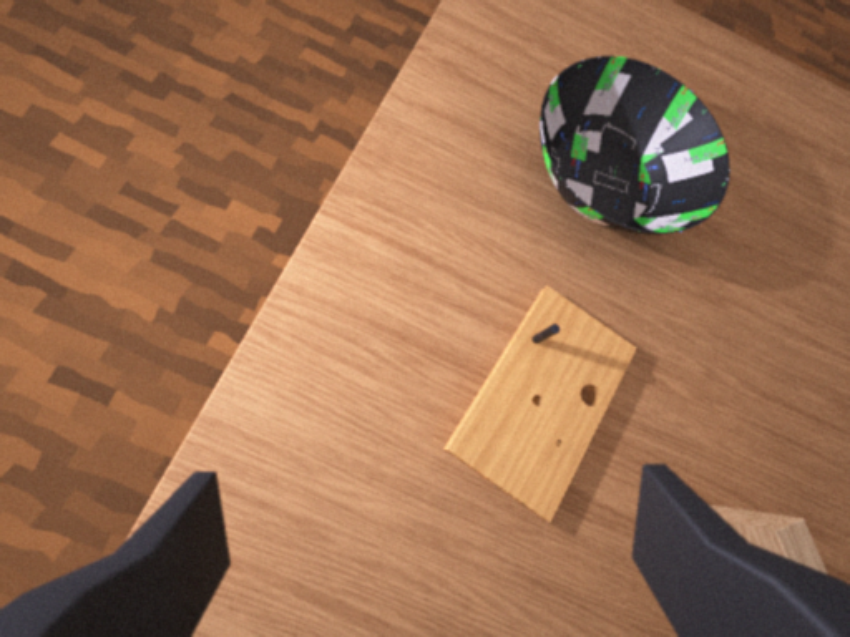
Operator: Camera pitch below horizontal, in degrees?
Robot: 71°
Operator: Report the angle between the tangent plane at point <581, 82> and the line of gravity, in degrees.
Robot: 31°
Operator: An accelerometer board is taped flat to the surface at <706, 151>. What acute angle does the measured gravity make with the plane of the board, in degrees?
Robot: 29°
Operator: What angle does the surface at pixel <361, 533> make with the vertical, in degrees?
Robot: 90°
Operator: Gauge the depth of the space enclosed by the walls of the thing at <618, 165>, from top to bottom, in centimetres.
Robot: 6.6 centimetres
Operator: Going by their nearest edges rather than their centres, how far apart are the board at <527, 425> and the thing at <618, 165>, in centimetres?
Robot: 7.9 centimetres
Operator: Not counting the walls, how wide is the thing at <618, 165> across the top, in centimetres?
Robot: 20.9 centimetres
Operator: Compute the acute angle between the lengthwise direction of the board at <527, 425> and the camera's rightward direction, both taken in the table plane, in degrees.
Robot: 56°
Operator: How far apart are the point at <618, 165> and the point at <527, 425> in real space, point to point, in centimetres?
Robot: 33.3 centimetres
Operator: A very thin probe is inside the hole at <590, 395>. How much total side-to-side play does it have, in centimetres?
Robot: 2.2 centimetres
